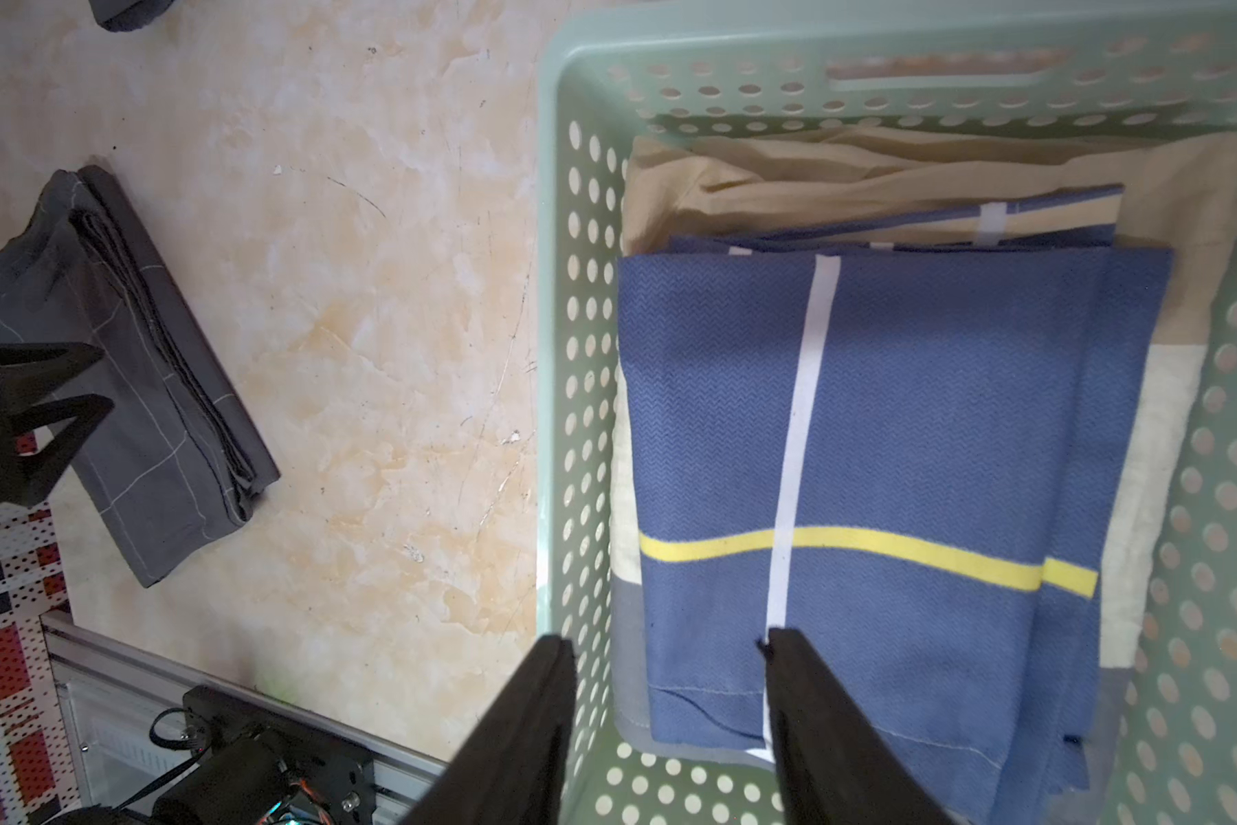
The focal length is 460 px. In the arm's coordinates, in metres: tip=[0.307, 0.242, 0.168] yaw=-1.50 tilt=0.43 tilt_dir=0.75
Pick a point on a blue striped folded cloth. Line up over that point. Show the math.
Blue striped folded cloth: at (894, 429)
Going straight down, the gripper lands at: (726, 515)
Gap right in the image ≈ 0.060 m
Gap up in the image ≈ 0.035 m
Image right, in the arm's axes = (cos(yaw), sin(yaw)) = (cos(-1.50), sin(-1.50)) = (0.071, -0.997)
Image up, in the arm's axes = (-sin(yaw), cos(yaw)) = (0.997, 0.071)
Move = gap right × image right + gap up × image up = 0.060 × (0.071, -0.997) + 0.035 × (0.997, 0.071) = (0.039, -0.057) m
Target = tip + move = (0.307, 0.242) + (0.039, -0.057) = (0.346, 0.185) m
Distance to move = √(0.039² + (-0.057)²) = 0.069 m
Lined up already (within 0.02 m)? 0.069 ≥ 0.02, so no
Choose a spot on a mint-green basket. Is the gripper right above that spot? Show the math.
Mint-green basket: at (565, 286)
Going straight down, the gripper lands at: (726, 515)
Gap right in the image ≈ -0.061 m
Gap up in the image ≈ 0.083 m
Image right, in the arm's axes = (cos(yaw), sin(yaw)) = (cos(-1.50), sin(-1.50)) = (0.071, -0.997)
Image up, in the arm's axes = (-sin(yaw), cos(yaw)) = (0.997, 0.071)
Move = gap right × image right + gap up × image up = -0.061 × (0.071, -0.997) + 0.083 × (0.997, 0.071) = (0.078, 0.067) m
Target = tip + move = (0.307, 0.242) + (0.078, 0.067) = (0.385, 0.309) m
Distance to move = √(0.078² + 0.067²) = 0.103 m
Lined up (within 0.02 m)? 0.103 ≥ 0.02, so no
